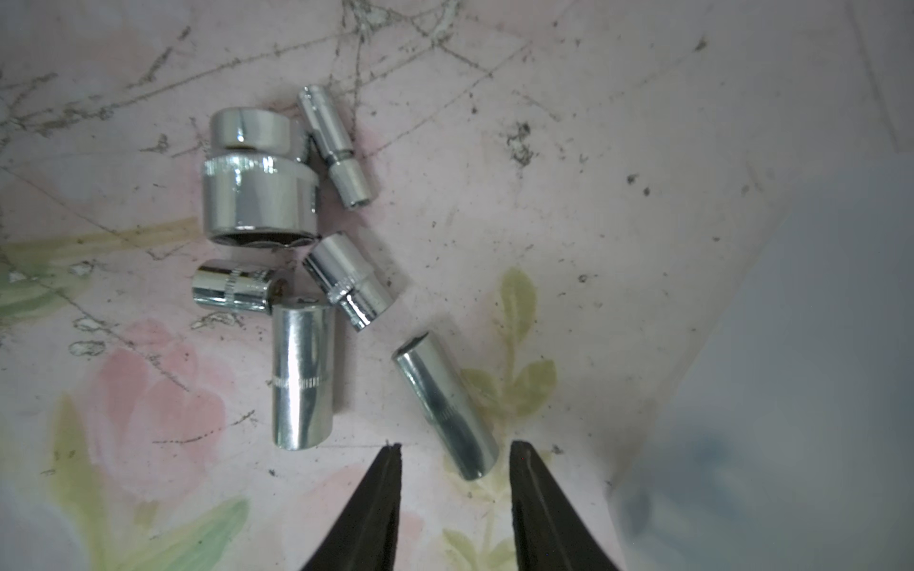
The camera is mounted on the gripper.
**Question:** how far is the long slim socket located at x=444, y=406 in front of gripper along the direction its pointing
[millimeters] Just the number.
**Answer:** 15

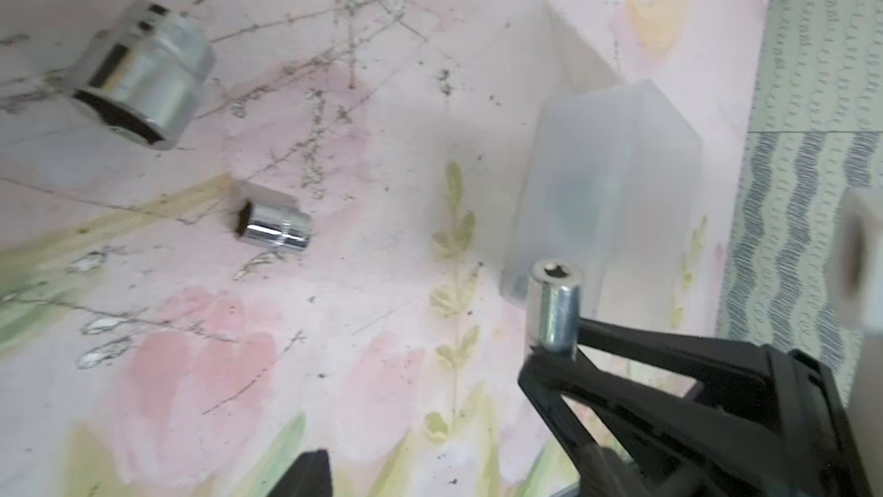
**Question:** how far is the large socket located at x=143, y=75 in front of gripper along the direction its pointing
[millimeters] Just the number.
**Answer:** 73

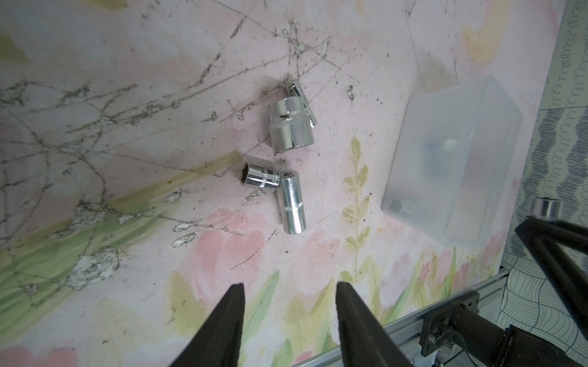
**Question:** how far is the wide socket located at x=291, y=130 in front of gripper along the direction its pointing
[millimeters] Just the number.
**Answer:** 78

